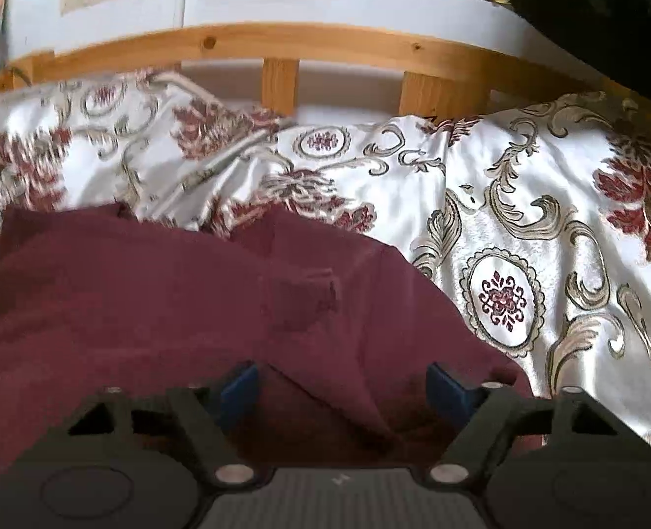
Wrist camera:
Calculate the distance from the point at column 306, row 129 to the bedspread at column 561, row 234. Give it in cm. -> 32.1
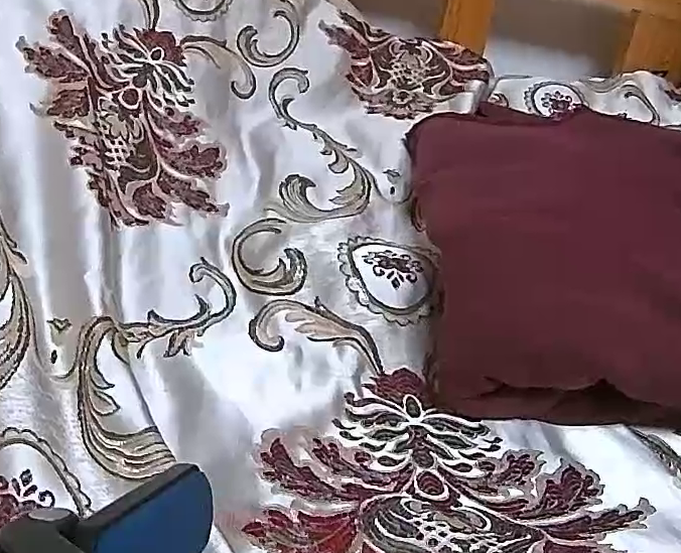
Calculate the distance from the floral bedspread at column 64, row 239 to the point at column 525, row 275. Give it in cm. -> 23.7
